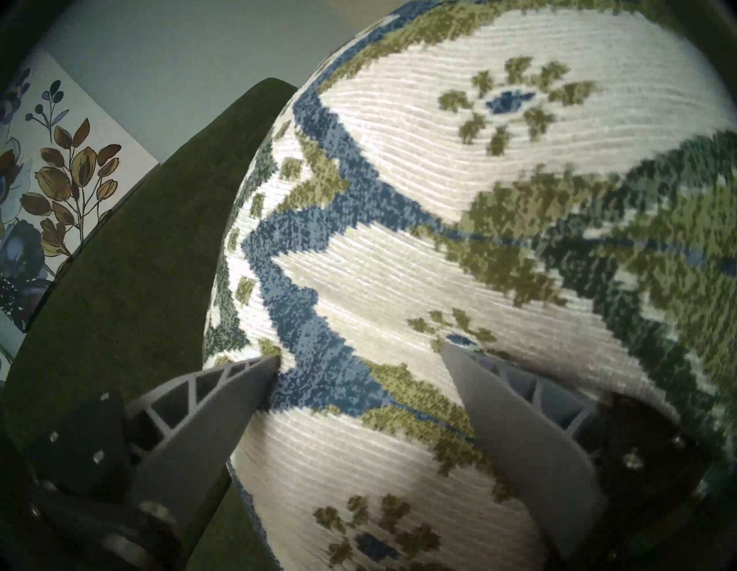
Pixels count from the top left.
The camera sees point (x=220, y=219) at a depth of 46 cm.
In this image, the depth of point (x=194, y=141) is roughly 51 cm.
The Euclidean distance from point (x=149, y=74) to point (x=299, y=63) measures 60 cm.
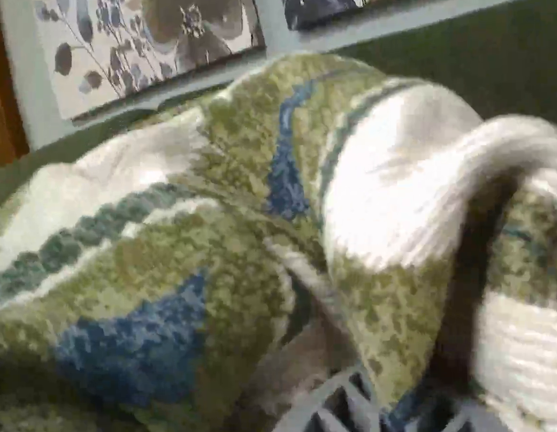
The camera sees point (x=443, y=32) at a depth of 49 cm.
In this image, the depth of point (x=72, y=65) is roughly 145 cm.
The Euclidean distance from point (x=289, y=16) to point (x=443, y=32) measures 55 cm.
